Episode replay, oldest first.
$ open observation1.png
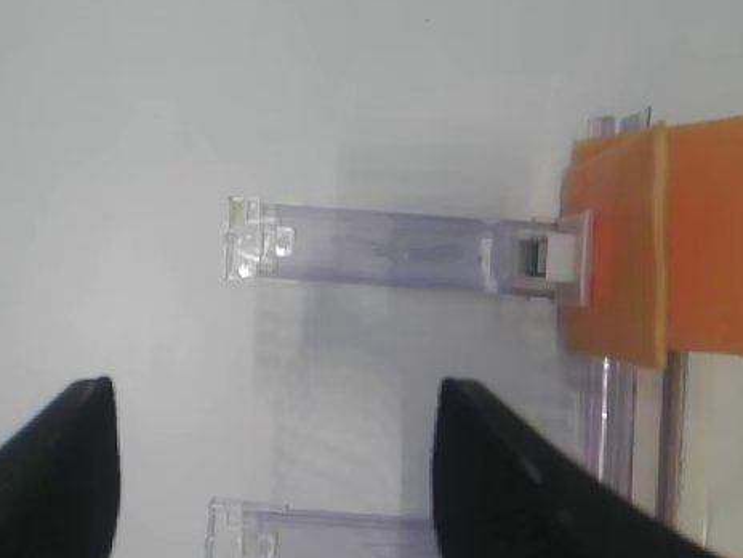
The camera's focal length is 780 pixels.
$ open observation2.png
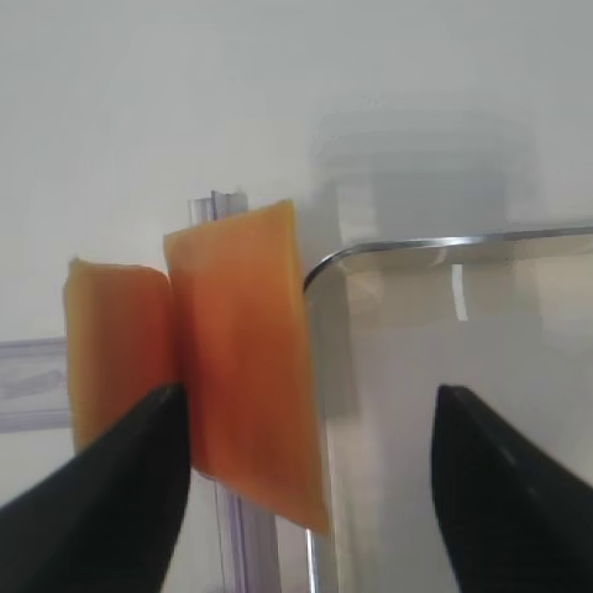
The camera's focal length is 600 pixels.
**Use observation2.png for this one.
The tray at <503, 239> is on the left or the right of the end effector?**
right

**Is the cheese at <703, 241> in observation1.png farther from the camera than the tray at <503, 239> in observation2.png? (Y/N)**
Y

